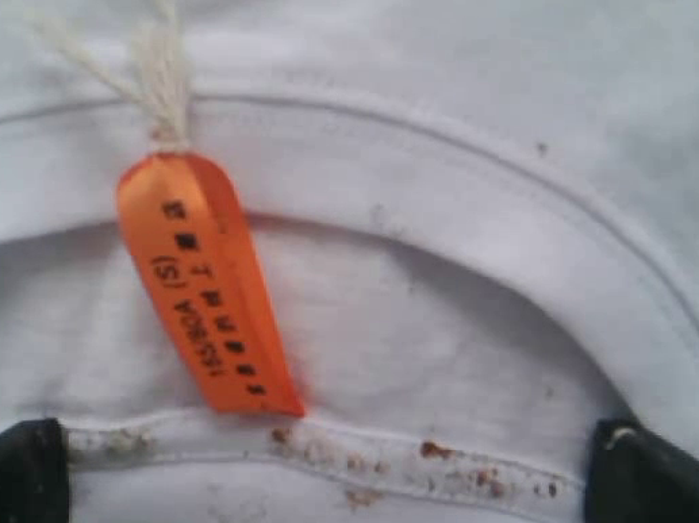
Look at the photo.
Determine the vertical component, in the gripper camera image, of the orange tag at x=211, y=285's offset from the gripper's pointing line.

0.038 metres up

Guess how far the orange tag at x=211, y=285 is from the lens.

0.097 metres

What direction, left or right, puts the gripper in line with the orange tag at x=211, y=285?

Left

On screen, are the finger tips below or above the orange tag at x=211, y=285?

Below

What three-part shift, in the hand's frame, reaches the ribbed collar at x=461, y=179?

0.020 metres to the right, then 0.051 metres up, then 0.004 metres forward

